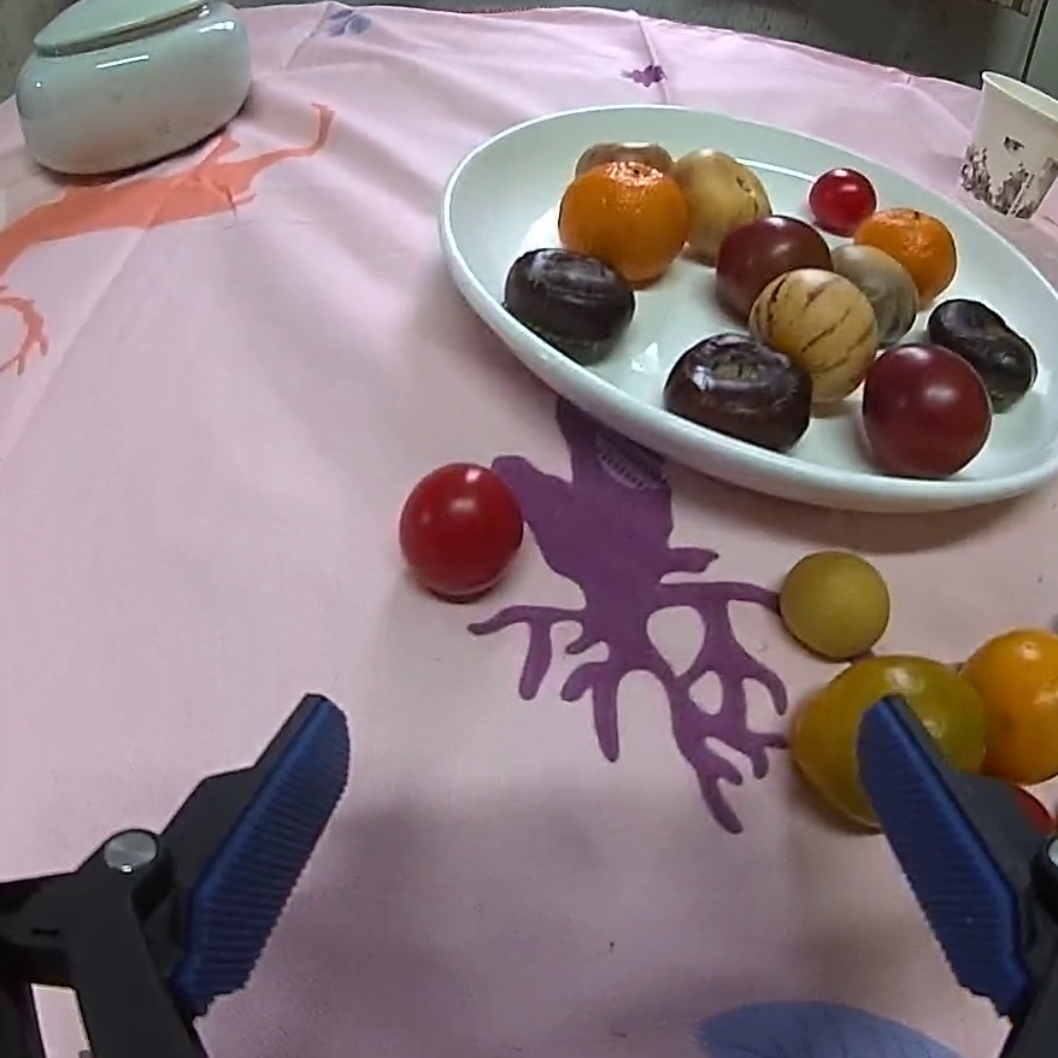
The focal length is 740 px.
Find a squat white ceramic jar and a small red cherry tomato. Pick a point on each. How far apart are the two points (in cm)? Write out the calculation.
Squat white ceramic jar: pixel (141, 70), depth: about 26.1 cm
Small red cherry tomato: pixel (463, 527), depth: about 16.2 cm
Difference across the image: about 28.5 cm
Depth difference = 26.1 - 16.2 = 9.9 cm
Total distance = sqrt(difference across the image^2 + depth difference^2) = sqrt(28.5^2 + 9.9^2) = 30.2 cm
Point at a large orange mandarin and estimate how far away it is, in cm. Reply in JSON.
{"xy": [623, 211], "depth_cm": 23.8}
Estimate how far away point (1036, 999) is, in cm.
5.0
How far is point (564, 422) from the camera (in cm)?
21.1
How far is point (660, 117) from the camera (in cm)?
32.4
